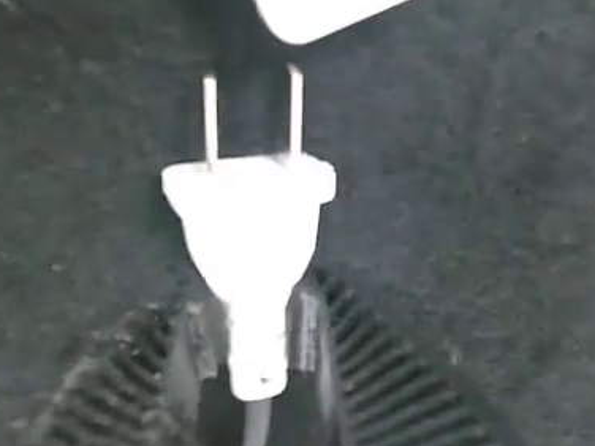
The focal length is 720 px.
I need to know which is nearer the camera, the white two-prong plug at (247, 209) or point (504, 347). Tell me briefly.
Should be the white two-prong plug at (247, 209).
What is the distance between the camera and point (3, 56)? Tell me briefly.
Close to 4.1 inches.
Please compute the straight-line distance between point (543, 198) and the white two-prong plug at (247, 209). Tell me briefly.
Around 2.0 inches, point to point.
Depth ordering question: point (64, 95) in front of point (521, 266) relative to the camera? (Y/N)
Y
Camera distance of point (504, 177)? Tell me briefly.
Looks like 4.7 inches.
What's the distance from my viewpoint to point (491, 203)? Tell me briefly.
4.8 inches or so.
How much distance separates the camera from point (543, 198)? Tell me briefly.
Roughly 4.8 inches from the viewpoint.
Could you tell me how far apart point (3, 56) and point (64, 95) really are? Tell me briefly.
The distance is about 0.4 inches.
